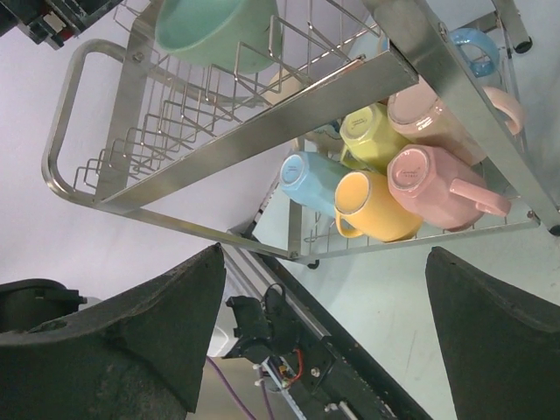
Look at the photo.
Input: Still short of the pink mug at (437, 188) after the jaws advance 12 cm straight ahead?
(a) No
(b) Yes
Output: (b)
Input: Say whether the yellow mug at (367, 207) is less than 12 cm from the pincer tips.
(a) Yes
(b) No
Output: (b)
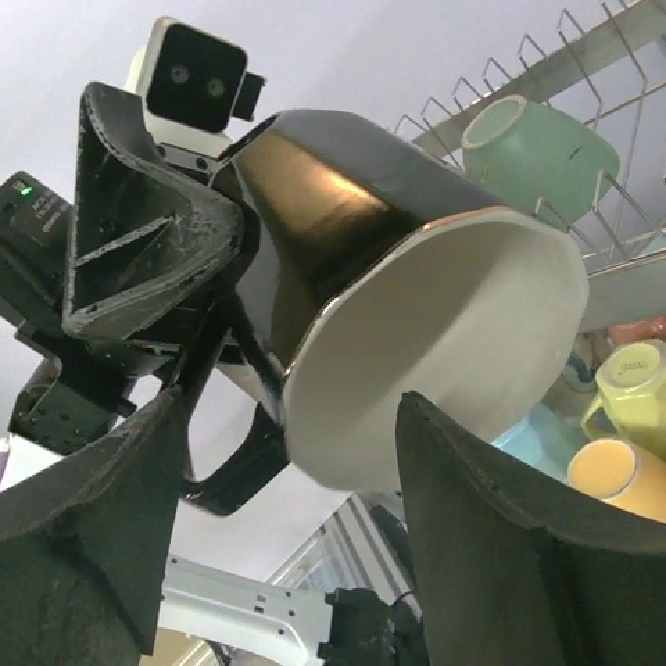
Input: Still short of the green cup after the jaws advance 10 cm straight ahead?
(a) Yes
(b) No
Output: (a)
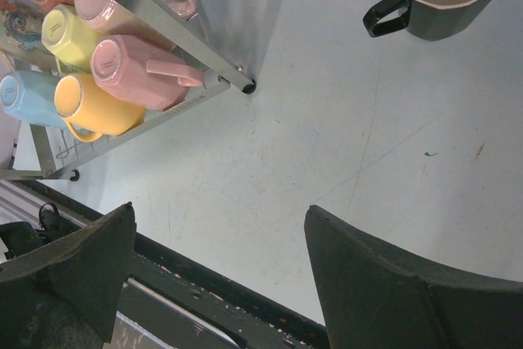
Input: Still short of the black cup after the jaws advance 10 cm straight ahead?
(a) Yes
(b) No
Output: (a)
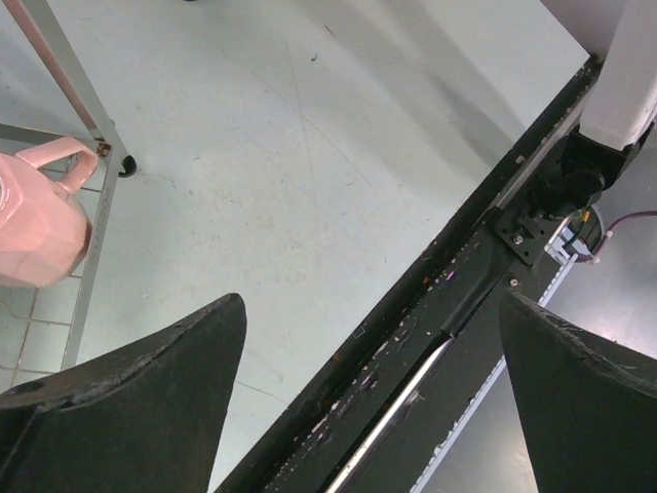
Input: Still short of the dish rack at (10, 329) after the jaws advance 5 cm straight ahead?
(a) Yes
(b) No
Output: (a)
